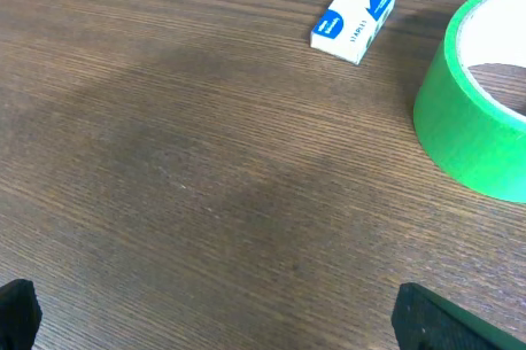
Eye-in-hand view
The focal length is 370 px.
The tape roll, relative to the gripper: left side or right side?
Answer: Right
Question for the scene: gripper goes 6 inches ahead in its facing direction — is the tape roll still beyond it?
Answer: No
In the wrist cam, what up/down offset separates the end effector's pointing axis from the tape roll? Answer in inches.
Answer: 0.4 inches up
